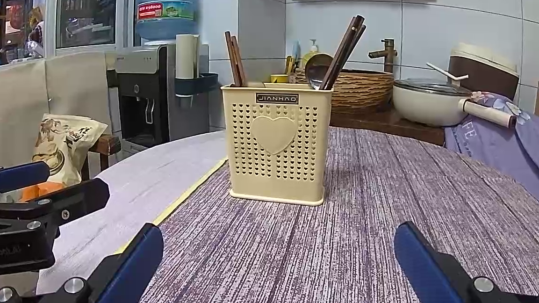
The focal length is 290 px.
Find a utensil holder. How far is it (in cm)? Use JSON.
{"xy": [276, 124], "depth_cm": 35.8}
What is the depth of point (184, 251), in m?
0.279
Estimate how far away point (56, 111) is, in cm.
90.0
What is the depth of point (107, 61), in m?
1.086
